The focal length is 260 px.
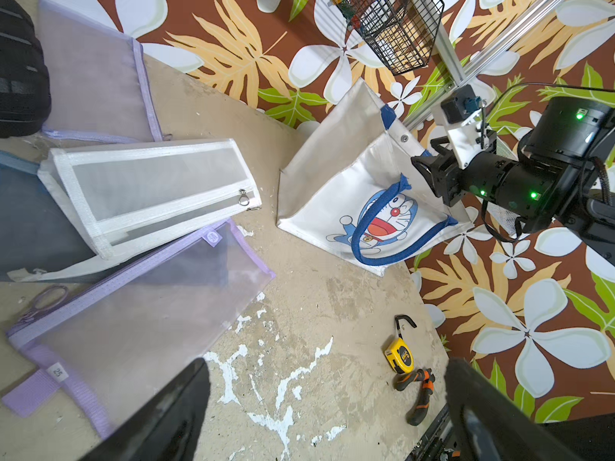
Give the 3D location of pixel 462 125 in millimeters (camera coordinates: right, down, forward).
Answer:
(200, -127, 314)

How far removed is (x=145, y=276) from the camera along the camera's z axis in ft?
0.96

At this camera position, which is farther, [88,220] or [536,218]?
[536,218]

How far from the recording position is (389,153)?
0.35 meters

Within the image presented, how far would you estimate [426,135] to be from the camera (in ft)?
2.69

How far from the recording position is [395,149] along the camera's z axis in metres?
0.35

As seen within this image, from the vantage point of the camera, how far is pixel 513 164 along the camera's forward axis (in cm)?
30.1

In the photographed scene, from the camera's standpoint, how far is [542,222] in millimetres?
279

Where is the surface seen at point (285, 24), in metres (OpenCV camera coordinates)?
(-0.041, -0.373, 0.501)

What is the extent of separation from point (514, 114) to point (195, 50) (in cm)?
77.8

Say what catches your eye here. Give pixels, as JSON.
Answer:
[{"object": "lilac mesh pouch", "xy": [141, 311]}]

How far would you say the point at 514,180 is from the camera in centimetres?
29.0

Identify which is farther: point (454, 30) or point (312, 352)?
point (454, 30)

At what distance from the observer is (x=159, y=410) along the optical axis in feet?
0.24

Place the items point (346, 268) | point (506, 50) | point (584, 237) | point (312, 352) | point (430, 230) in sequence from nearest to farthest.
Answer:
point (584, 237) → point (312, 352) → point (430, 230) → point (346, 268) → point (506, 50)

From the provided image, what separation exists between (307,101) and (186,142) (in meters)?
0.41

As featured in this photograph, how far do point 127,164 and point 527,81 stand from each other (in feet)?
2.94

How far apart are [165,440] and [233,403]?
249 millimetres
